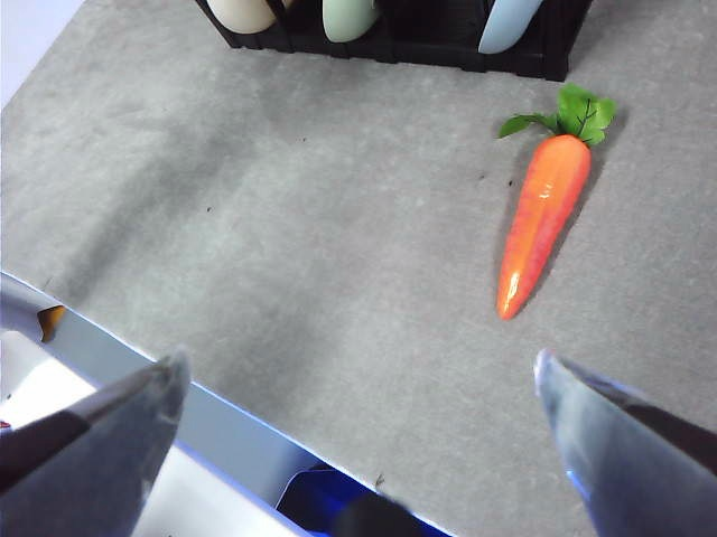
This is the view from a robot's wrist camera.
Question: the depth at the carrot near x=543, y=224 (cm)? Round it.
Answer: Somewhere near 36 cm.

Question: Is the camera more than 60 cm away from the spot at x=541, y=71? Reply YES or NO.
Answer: NO.

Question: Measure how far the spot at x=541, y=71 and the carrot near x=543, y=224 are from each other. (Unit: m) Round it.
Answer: It's about 0.16 m.

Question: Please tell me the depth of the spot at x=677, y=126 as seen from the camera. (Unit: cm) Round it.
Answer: 38 cm, roughly.

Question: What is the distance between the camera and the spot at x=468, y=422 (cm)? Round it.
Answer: Somewhere near 35 cm.

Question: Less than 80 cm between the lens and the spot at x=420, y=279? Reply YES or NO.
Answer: YES.

